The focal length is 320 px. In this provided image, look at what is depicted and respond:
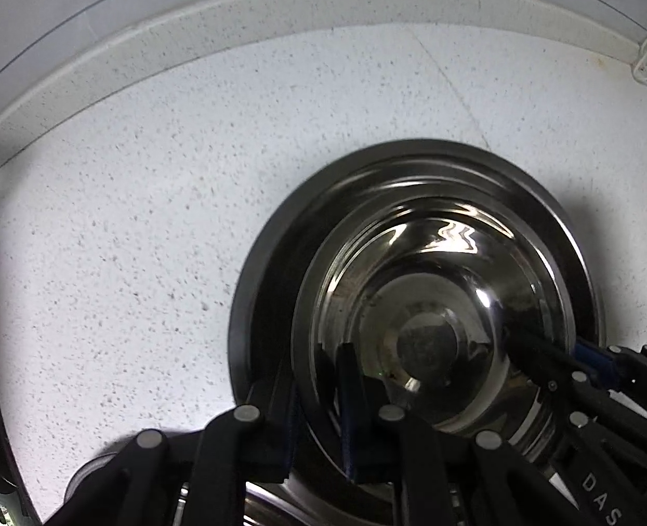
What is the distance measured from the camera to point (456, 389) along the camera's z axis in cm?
15.3

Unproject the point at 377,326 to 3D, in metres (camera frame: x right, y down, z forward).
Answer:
(0.027, 0.032, 0.158)

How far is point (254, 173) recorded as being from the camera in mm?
226

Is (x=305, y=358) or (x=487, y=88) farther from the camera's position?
(x=487, y=88)

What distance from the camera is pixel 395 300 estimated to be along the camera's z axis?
16.1 cm

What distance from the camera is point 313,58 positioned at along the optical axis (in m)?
0.265

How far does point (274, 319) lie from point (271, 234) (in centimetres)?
3.7

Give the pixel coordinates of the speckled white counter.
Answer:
(143, 210)

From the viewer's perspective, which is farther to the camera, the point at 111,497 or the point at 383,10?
the point at 383,10

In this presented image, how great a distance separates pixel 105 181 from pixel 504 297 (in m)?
0.315

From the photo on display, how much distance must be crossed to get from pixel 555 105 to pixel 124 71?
487 mm

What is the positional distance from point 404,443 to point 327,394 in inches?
2.21

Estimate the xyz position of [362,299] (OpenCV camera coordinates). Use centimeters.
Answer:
(1.9, 1.8, 15.4)

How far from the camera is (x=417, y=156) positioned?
14.1 cm

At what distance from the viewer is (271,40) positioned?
272mm

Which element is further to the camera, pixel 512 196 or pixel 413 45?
pixel 413 45

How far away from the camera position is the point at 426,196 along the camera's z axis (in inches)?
5.62

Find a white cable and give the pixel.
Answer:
[646, 49]

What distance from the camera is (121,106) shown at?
253 mm
